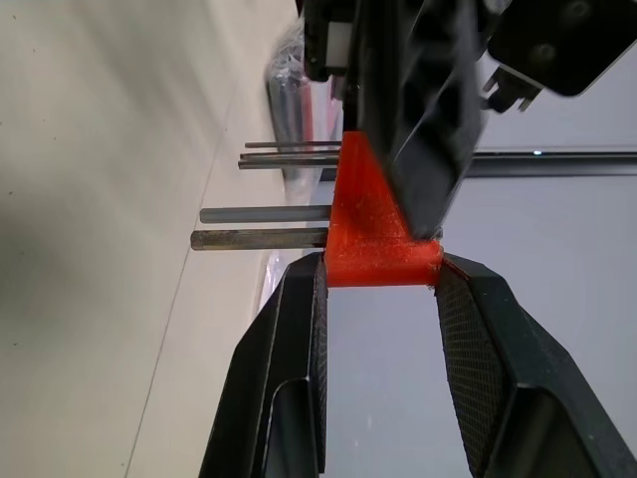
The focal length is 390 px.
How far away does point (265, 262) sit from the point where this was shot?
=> around 469mm
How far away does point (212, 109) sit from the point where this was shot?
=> around 306mm
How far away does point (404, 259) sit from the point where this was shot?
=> around 91mm
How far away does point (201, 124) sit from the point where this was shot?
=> around 289mm
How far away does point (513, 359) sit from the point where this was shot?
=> around 61mm
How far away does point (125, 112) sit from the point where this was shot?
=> around 195mm
